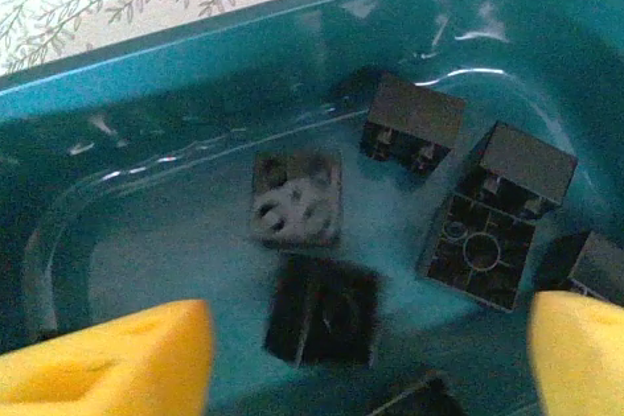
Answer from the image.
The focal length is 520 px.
### Does hugging the right side of the frame give less or more clearance from the dark teal tray near x=94, y=172 than hugging the left side?
more

### Is the dark teal tray near x=94, y=172's pixel x-coordinate less than half the image width?
yes

